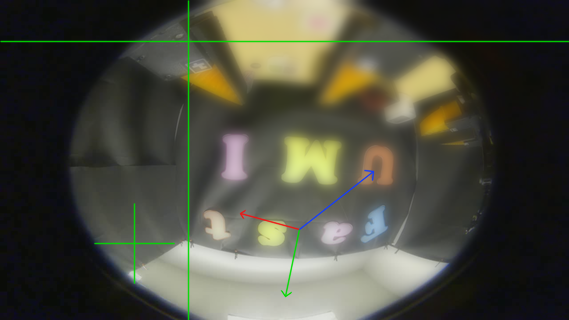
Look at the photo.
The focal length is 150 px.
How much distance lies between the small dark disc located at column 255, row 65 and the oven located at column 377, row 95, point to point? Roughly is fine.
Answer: 59 cm
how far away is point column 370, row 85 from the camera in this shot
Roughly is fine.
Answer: 41 cm
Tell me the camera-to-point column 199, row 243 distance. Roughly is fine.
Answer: 81 cm
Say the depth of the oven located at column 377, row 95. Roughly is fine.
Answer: 44 cm
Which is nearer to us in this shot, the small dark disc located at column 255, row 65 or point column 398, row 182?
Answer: The small dark disc located at column 255, row 65
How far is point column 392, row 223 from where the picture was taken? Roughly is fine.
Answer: 76 cm
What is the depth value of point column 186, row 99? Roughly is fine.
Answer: 72 cm
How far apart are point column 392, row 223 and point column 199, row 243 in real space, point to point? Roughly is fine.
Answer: 162 cm
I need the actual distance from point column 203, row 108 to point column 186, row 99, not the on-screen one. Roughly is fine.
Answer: 19 cm
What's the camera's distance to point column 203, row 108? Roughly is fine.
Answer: 75 cm
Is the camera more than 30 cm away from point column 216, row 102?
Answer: Yes
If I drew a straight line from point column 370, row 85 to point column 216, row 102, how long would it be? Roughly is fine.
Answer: 85 cm
